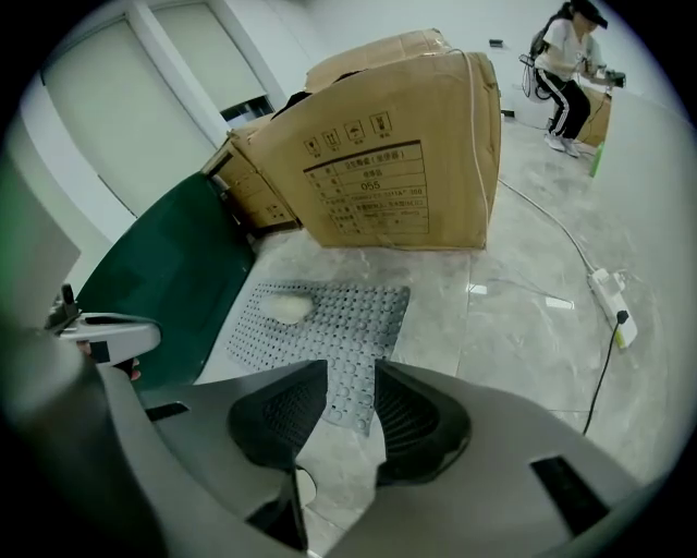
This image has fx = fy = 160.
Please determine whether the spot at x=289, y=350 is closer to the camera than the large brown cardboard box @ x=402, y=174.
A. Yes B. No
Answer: B.
